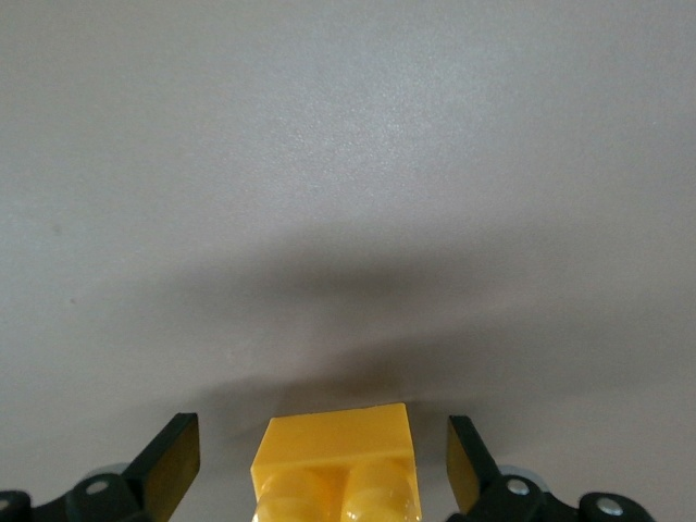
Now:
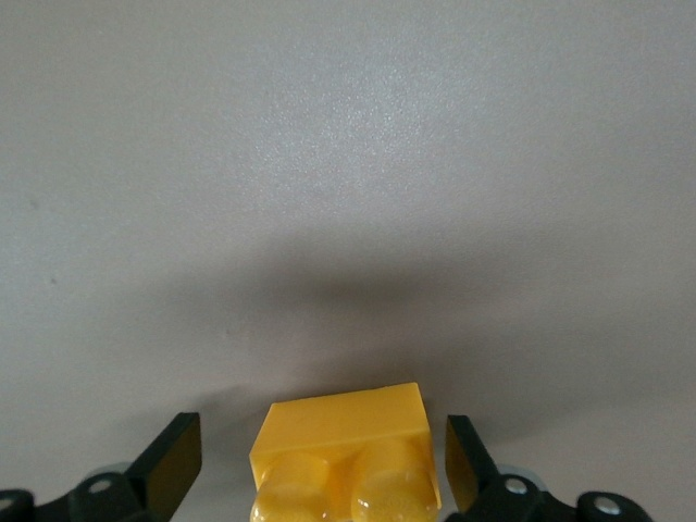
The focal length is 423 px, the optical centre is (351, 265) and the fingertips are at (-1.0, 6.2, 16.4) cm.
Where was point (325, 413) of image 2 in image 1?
[320, 430]
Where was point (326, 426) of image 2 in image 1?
[321, 443]
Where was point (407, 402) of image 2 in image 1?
[394, 424]
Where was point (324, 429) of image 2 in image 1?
[319, 445]
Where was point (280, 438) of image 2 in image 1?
[278, 453]
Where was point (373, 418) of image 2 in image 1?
[363, 437]
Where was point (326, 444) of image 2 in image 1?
[321, 460]
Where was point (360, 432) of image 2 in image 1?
[351, 450]
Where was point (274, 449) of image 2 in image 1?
[273, 463]
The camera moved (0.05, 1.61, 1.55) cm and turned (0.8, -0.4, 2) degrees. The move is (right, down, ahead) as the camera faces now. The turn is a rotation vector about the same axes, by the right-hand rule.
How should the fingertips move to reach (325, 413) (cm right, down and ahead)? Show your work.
In image 1: (320, 430)
Lens distortion: small
With the camera's turn undone = (320, 430) rotated by (-0.8, 0.4, -2) degrees = (329, 438)
Disparity in y = 438 - 413 = 25 px
Pixels from centre = 438 - 265 = 173 px
Depth = (focal length × move down - pixels from centre × move ahead) / disparity = (423 × 1.61 - 173 × 1.55) / 25 = (681.03 - 268.15) / 25 = 412.88 / 25 = 16.5 cm
Right of the camera = (x - centre x) × depth / focal length = (325 - 351) × 16.5 / 423 = -1.0 cm
Down from the camera = (y - centre y) × depth / focal length = (413 - 265) × 16.5 / 423 = 5.8 cm
Offset = (right, down, depth) - fingertips = (-1.0, 5.8, 16.5) - (-1.0, 6.2, 16.4) = (0.0, -0.4, 0.1) cm
Between the fingers? yes
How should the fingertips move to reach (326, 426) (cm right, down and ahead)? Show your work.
In image 1: (321, 443)
Lens distortion: small
With the camera's turn undone = (321, 443) rotated by (-0.8, 0.4, -2) degrees = (330, 451)
Disparity in y = 451 - 426 = 25 px
Pixels from centre = 451 - 265 = 186 px
Depth = (focal length × move down - pixels from centre × move ahead) / disparity = (423 × 1.61 - 186 × 1.55) / 25 = (681.03 - 288.3) / 25 = 392.73 / 25 = 15.7 cm
Right of the camera = (x - centre x) × depth / focal length = (326 - 351) × 15.7 / 423 = -0.9 cm
Down from the camera = (y - centre y) × depth / focal length = (426 - 265) × 15.7 / 423 = 6.0 cm
Offset = (right, down, depth) - fingertips = (-0.9, 6.0, 15.7) - (-1.0, 6.2, 16.4) = (0.1, -0.2, -0.7) cm
Between the fingers? yes
